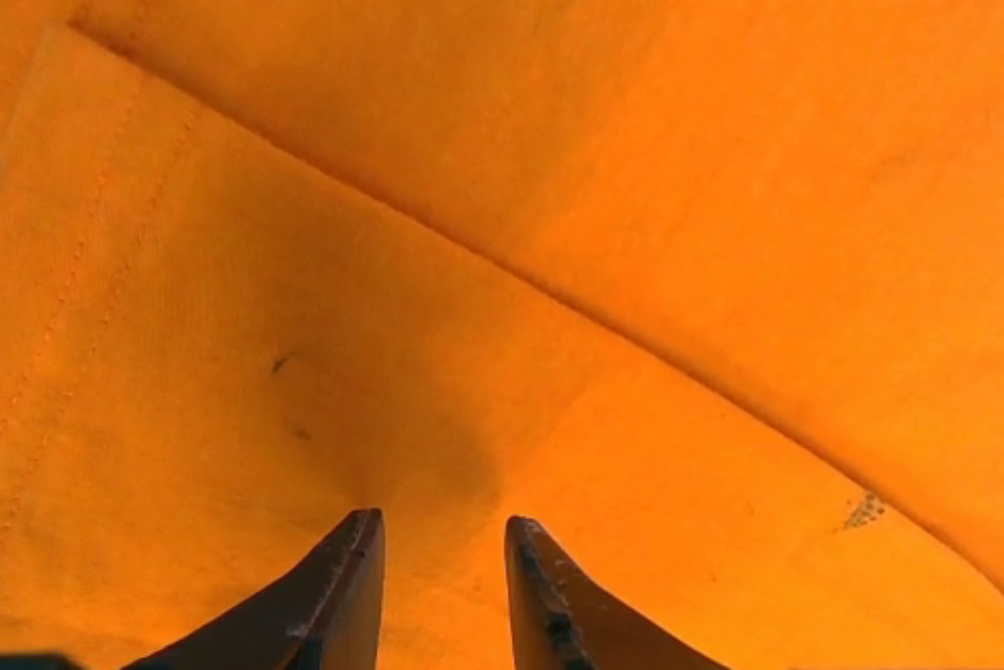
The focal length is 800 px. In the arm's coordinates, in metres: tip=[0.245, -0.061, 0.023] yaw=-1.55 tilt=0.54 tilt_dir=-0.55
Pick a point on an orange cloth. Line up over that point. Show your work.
Orange cloth: at (718, 253)
Going straight down, the gripper lands at: (424, 507)
Offset right in the image ~ 0.060 m
Offset up in the image ~ 0.048 m
Image right, in the arm's axes = (cos(yaw), sin(yaw)) = (cos(-1.55), sin(-1.55)) = (0.021, -1.000)
Image up, in the arm's axes = (-sin(yaw), cos(yaw)) = (1.000, 0.021)
Move = offset right * image right + offset up * image up = 0.060 * (0.021, -1.000) + 0.048 * (1.000, 0.021) = (0.049, -0.059) m
New position = tip + move = (0.245, -0.061) + (0.049, -0.059) = (0.294, -0.120) m
Distance to move = sqrt(0.049**2 + (-0.059)**2) = 0.077 m
Already lined up (within 0.02 m)? 0.077 >= 0.02, so no
